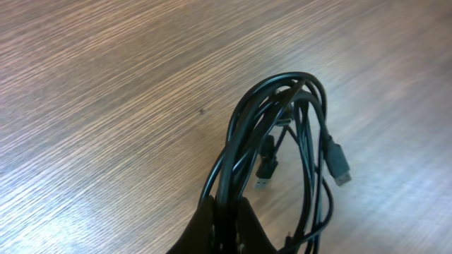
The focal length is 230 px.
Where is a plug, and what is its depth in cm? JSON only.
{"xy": [340, 164], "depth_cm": 16.8}
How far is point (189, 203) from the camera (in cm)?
20.4
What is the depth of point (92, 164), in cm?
19.0
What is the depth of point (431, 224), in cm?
26.3
